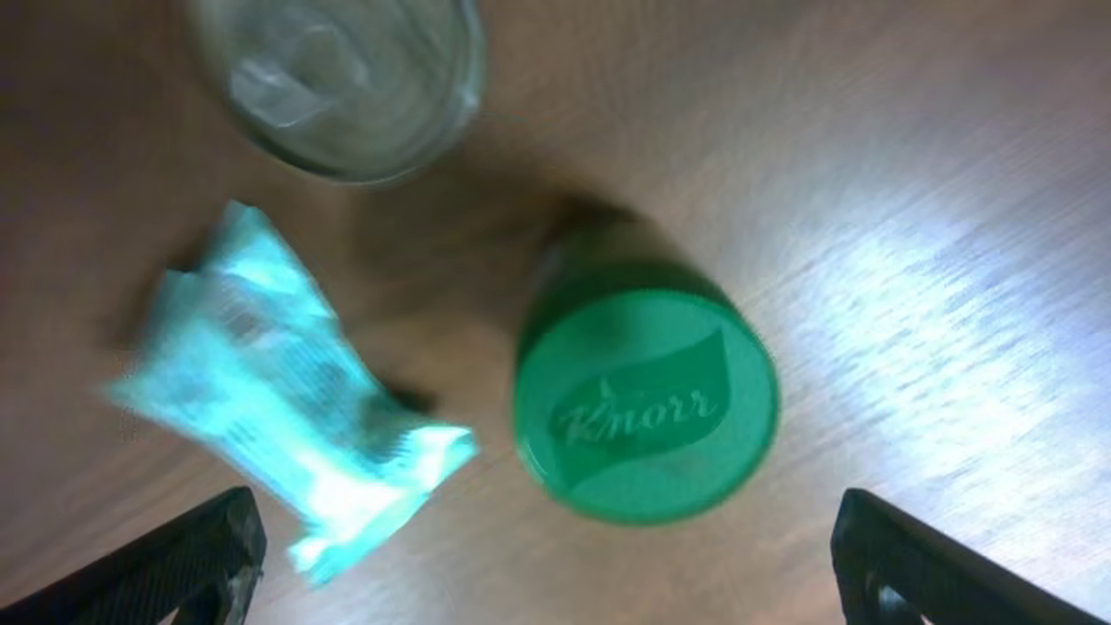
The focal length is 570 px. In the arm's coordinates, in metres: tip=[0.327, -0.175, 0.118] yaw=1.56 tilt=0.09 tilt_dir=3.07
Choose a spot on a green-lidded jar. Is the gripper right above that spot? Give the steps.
Green-lidded jar: at (646, 396)
Going straight down, the gripper lands at: (549, 395)
Offset right in the image ≈ 0.024 m
Offset up in the image ≈ -0.001 m
Image right, in the arm's axes = (cos(yaw), sin(yaw)) = (cos(1.56), sin(1.56)) = (0.011, 1.000)
Image up, in the arm's axes = (-sin(yaw), cos(yaw)) = (-1.000, 0.011)
Move = offset right × image right + offset up × image up = 0.024 × (0.011, 1.000) + (-0.001) × (-1.000, 0.011) = (0.001, 0.024) m
Goal = tip + move = (0.327, -0.175) + (0.001, 0.024) = (0.328, -0.151) m
Length of the move = √(0.001² + 0.024²) = 0.024 m
Lined up (within 0.02 m)? 0.024 ≥ 0.02, so no
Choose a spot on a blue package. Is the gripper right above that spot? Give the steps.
Blue package: at (252, 379)
Going straight down, the gripper lands at: (549, 395)
Offset right in the image ≈ -0.100 m
Offset up in the image ≈ -0.019 m, ignoring height (the point only appears above the landing spot because of the viewpoint)
Image right, in the arm's axes = (cos(yaw), sin(yaw)) = (cos(1.56), sin(1.56)) = (0.011, 1.000)
Image up, in the arm's axes = (-sin(yaw), cos(yaw)) = (-1.000, 0.011)
Move = offset right × image right + offset up × image up = -0.100 × (0.011, 1.000) + (-0.019) × (-1.000, 0.011) = (0.018, -0.100) m
Goal = tip + move = (0.327, -0.175) + (0.018, -0.100) = (0.345, -0.275) m
Length of the move = √(0.018² + (-0.100)²) = 0.102 m
Lined up (within 0.02 m)? 0.102 ≥ 0.02, so no
